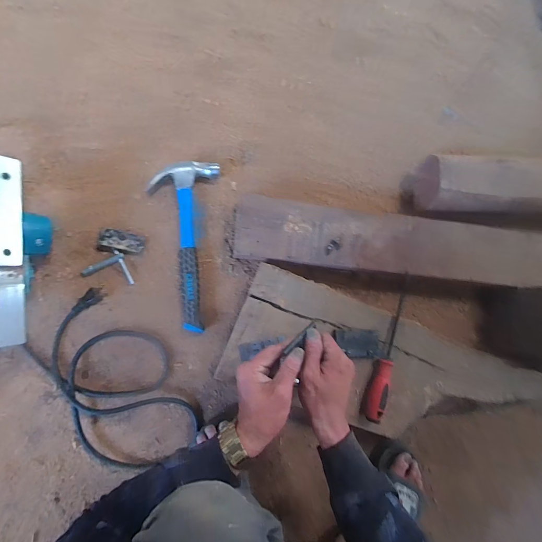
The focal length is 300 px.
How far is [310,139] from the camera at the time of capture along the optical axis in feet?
2.108

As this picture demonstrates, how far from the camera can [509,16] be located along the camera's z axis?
71.3 cm

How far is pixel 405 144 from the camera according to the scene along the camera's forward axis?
26.16 inches

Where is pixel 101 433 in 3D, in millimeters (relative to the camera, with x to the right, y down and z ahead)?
(-303, 290, 546)

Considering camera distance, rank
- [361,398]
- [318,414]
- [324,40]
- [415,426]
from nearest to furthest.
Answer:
[318,414] → [361,398] → [415,426] → [324,40]

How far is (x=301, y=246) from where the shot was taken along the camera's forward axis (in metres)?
0.552

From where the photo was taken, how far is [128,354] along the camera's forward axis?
55.8cm

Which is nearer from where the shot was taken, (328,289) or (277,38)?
(328,289)

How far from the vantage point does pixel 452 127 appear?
68.6 cm

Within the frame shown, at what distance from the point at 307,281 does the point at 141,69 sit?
0.538m

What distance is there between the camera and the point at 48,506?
1.726 ft

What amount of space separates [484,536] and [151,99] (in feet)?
3.637

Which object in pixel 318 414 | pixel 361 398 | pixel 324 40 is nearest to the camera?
pixel 318 414

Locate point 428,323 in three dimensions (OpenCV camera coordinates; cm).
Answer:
(33.9, 11.4, 65.5)

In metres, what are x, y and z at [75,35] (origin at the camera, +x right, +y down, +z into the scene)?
(-0.384, -0.463, 0.600)

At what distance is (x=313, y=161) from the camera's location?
64.0 centimetres

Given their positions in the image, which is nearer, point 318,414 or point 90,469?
point 318,414

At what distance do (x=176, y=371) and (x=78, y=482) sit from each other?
0.808 ft

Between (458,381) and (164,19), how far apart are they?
92.2cm

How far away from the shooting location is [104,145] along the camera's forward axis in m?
0.582

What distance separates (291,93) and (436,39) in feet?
1.182

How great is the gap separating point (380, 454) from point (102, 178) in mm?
746
